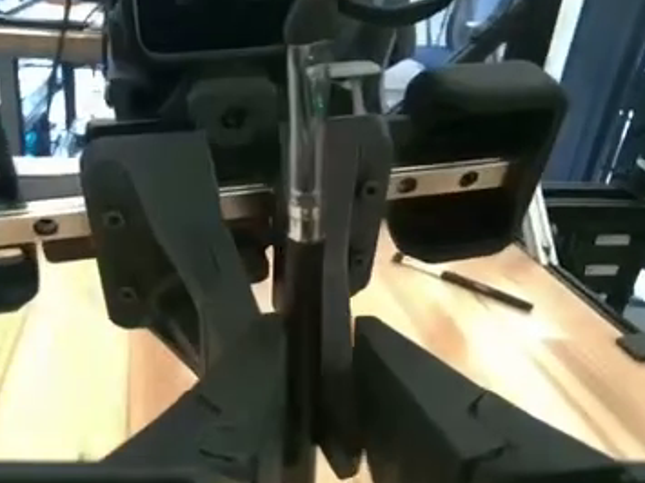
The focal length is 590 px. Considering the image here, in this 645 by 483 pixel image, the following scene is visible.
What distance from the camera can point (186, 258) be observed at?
130 millimetres

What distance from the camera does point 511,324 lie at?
0.502 m

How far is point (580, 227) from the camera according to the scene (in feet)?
2.387

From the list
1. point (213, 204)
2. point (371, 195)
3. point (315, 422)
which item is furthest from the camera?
point (371, 195)

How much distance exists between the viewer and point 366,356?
0.095 metres

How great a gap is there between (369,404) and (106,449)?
0.910ft

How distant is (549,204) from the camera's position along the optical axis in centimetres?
70.7

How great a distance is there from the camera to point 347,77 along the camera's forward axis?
6.39 inches

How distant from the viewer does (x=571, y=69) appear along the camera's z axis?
112.22 inches

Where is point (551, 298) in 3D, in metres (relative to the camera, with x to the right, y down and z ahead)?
(0.205, 0.052, 0.551)

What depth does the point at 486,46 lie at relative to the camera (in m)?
0.610

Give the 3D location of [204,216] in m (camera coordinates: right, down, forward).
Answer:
(-0.028, -0.006, 0.135)

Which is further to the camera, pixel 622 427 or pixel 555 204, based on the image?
pixel 555 204

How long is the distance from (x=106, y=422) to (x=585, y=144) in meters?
2.824

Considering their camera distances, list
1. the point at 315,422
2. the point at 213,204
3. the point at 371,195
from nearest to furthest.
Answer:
1. the point at 315,422
2. the point at 213,204
3. the point at 371,195

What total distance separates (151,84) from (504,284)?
1.536ft

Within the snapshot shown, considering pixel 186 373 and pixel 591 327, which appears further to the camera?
pixel 591 327

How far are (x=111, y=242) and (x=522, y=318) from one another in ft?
1.429

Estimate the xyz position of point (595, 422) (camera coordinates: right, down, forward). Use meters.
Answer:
(0.178, 0.119, 0.402)

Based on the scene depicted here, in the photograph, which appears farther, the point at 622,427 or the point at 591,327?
the point at 591,327

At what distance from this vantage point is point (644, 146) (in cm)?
76.8

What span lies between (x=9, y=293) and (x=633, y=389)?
429 mm

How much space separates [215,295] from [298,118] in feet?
0.148
